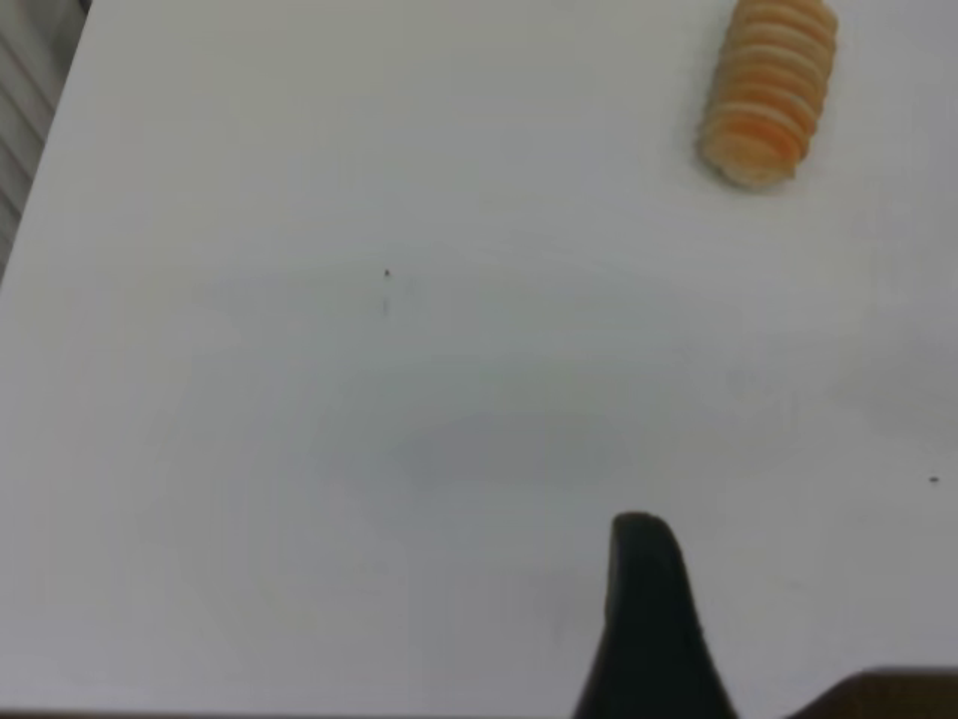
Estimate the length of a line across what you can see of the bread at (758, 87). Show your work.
Actual size ≈ 6.1 cm
Edge pixels: (716, 76), (821, 104)
Size in the image = √((821 − 716)² + (104 − 76)²) = 109 px
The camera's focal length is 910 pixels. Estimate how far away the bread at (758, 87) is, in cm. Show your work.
Distance from the camera = focal length × actual size / size in the image = 910 × 6.1 / 109 = 50.9 cm
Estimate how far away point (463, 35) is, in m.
0.592
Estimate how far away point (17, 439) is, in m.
0.475
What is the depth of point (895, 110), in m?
0.553
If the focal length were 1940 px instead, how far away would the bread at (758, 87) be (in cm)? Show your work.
Distance from the camera = focal length × actual size / size in the image = 1940 × 6.1 / 109 = 108.6 cm
